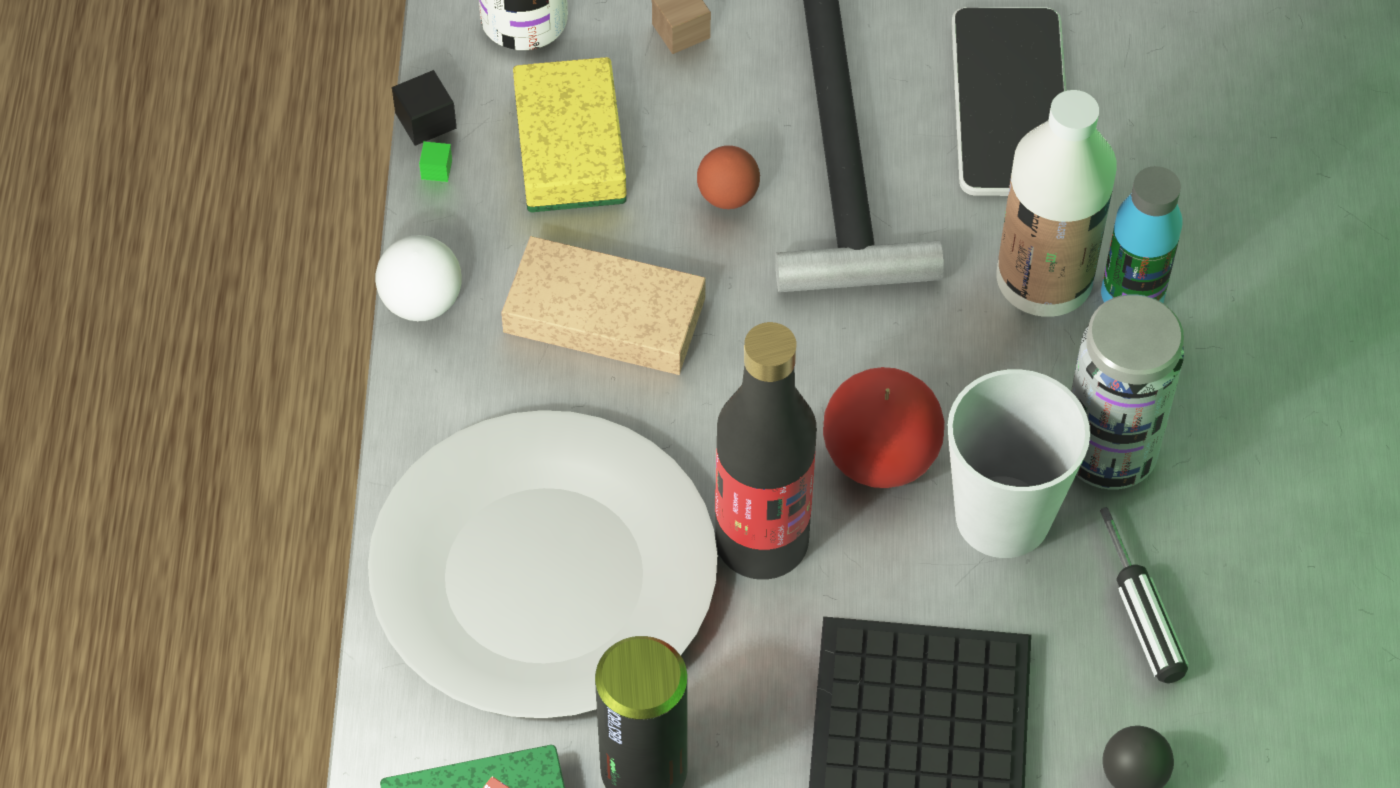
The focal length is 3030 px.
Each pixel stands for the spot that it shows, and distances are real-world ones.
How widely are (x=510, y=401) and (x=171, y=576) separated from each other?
906 millimetres

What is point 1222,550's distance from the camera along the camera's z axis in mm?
1934

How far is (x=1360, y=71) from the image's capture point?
213.4 cm

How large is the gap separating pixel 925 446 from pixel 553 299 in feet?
0.89

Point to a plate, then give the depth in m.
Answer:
(538,559), 1.924 m

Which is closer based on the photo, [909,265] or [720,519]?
[720,519]

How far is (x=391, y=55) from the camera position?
312.0 centimetres

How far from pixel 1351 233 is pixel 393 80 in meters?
1.30

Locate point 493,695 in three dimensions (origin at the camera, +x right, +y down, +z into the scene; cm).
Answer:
(-12.6, 18.5, 185.8)

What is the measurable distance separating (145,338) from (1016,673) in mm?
1313

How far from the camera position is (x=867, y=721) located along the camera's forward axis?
1.85 m

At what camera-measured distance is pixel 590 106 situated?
2077mm

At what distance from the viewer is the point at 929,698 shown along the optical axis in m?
1.86

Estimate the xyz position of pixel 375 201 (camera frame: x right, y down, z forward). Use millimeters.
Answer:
(-323, -192, 3024)

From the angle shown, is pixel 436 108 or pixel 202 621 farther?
pixel 202 621

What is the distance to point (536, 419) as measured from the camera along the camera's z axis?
195.7 centimetres

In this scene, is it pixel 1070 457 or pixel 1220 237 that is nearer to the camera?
pixel 1070 457

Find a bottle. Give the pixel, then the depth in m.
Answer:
(1056, 209), 1.921 m

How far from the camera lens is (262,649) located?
2.76 meters
